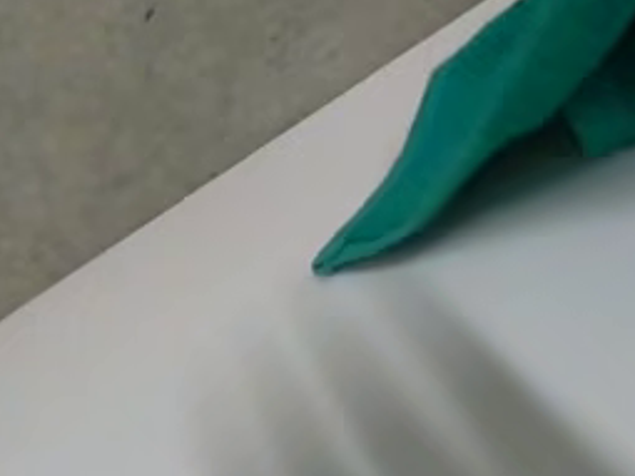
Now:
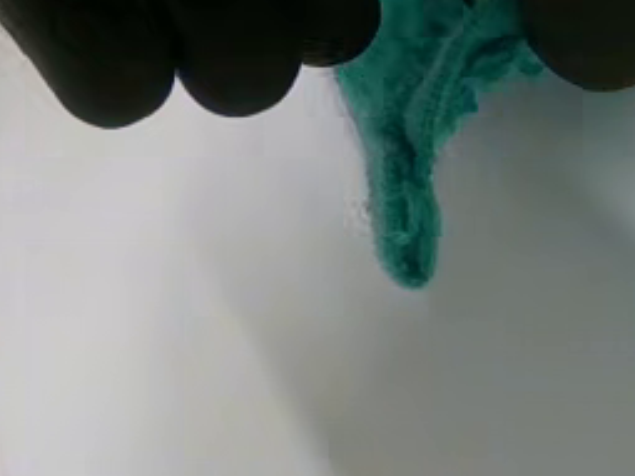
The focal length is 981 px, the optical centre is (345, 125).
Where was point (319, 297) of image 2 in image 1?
out of view
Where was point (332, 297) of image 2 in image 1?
out of view
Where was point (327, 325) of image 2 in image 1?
out of view
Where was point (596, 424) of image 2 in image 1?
out of view
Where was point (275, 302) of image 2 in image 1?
out of view
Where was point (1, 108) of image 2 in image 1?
out of view
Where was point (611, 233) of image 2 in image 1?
out of view
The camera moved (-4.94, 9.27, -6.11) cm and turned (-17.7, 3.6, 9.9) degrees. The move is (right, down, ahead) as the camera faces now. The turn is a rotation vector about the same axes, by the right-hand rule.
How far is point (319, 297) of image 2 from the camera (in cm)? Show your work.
In image 1: out of view, so can't triangulate
Depth ≈ 27.1 cm
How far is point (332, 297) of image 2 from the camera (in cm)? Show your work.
In image 1: out of view, so can't triangulate
Depth ≈ 26.8 cm
